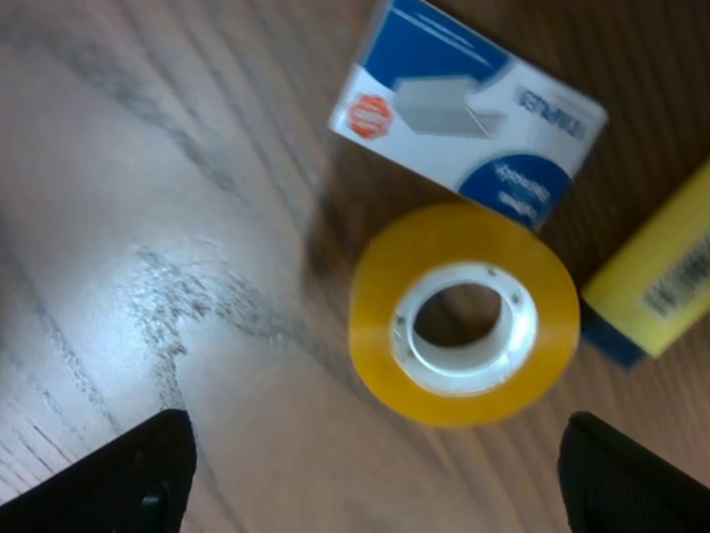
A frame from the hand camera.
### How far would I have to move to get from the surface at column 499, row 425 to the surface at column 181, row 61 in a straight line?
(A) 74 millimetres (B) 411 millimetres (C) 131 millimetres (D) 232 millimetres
C

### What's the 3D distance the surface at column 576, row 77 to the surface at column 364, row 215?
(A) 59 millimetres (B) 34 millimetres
A

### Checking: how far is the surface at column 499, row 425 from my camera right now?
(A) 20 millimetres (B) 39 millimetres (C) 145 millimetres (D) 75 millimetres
C

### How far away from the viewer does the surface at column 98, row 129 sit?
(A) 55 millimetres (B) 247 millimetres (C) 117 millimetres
C

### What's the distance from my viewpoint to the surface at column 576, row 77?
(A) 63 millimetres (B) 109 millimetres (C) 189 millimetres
B

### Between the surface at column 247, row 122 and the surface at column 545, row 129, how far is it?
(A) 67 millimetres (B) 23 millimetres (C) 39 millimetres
A

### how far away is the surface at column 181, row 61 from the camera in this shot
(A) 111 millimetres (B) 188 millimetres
A

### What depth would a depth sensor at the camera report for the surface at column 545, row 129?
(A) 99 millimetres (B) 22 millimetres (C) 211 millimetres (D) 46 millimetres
A

